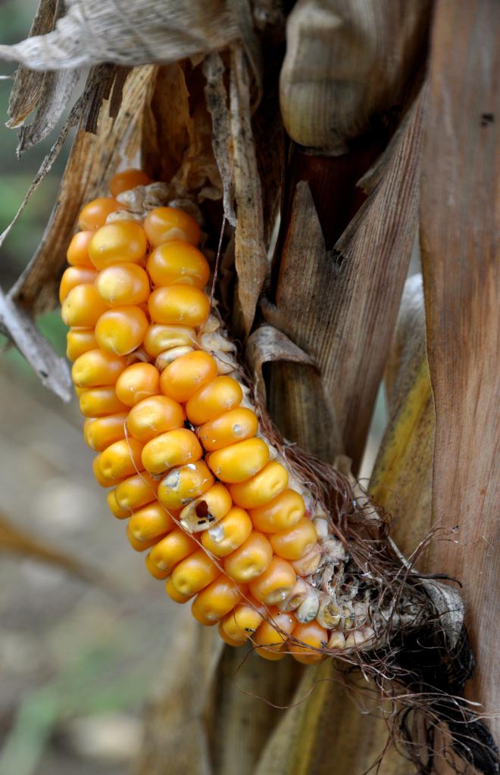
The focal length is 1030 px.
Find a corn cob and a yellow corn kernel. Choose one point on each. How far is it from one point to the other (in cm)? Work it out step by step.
Corn cob: at (192, 437), depth ≈ 16.9 cm
Yellow corn kernel: at (239, 460), depth ≈ 16.8 cm
Gap across the image ≈ 0.9 cm
Depth gap = 16.9 - 16.8 = 0.1 cm
Straight-line distance = sqrt(gap across the image^2 + depth gap^2) = sqrt(0.9^2 + 0.1^2) = 0.9 cm
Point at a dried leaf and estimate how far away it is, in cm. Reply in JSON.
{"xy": [245, 194], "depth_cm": 16.9}
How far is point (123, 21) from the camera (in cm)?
15.7
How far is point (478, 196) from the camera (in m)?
0.156
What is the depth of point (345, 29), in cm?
15.0
